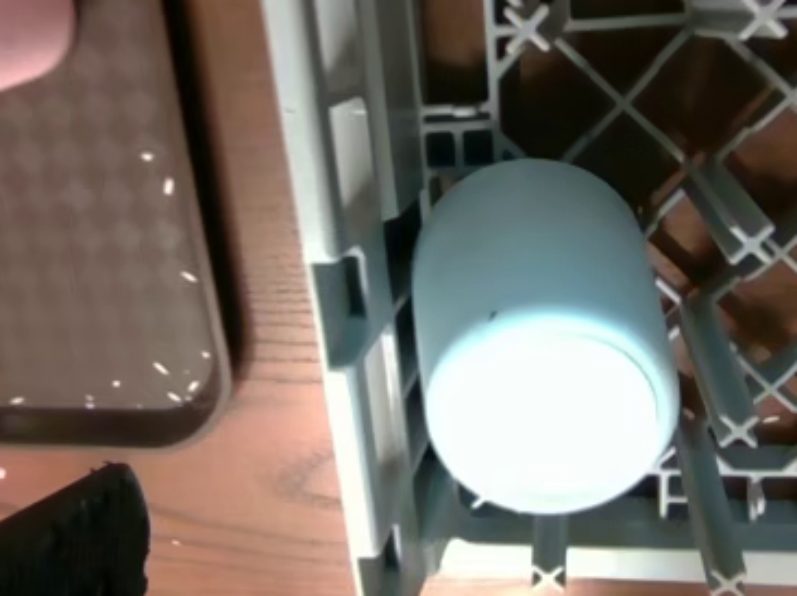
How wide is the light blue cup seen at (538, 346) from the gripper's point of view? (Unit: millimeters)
I'd estimate 56 millimeters.

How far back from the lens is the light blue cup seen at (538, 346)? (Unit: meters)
0.149 meters from the camera.

